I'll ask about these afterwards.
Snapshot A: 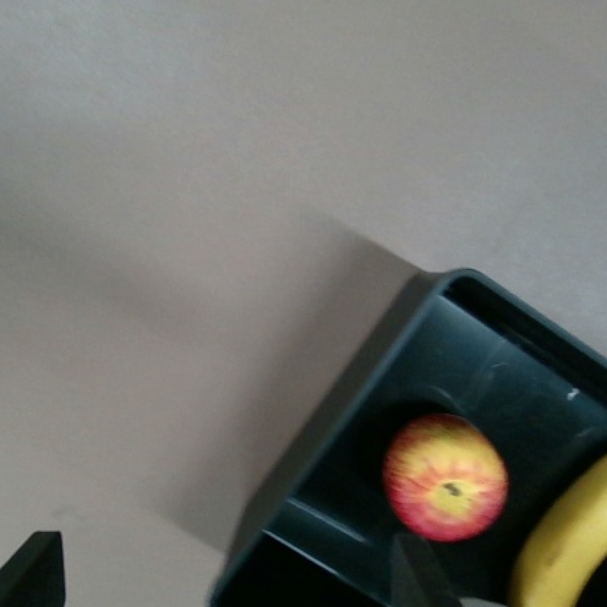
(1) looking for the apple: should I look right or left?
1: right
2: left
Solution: 1
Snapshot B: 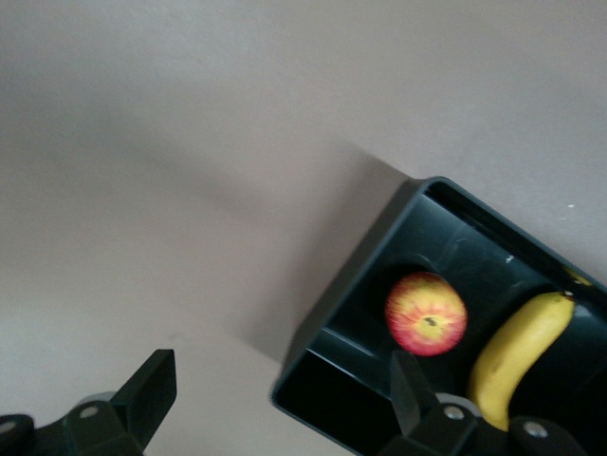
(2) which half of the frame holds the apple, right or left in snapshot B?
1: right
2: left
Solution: 1
